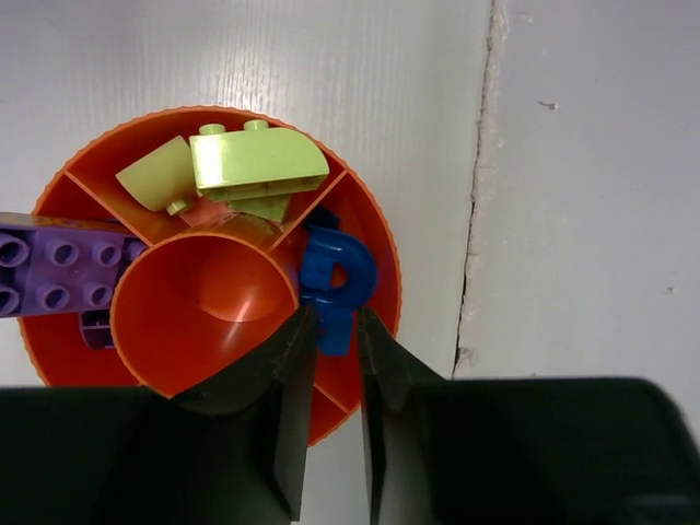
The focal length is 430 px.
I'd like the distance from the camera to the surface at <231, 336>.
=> 222 mm
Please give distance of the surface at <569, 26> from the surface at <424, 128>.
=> 107 mm
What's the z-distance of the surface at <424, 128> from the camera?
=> 257 mm
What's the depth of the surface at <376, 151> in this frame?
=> 256 mm
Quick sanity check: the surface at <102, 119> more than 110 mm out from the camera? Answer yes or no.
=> yes
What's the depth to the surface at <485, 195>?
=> 267 mm
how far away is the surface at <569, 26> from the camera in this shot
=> 256 mm
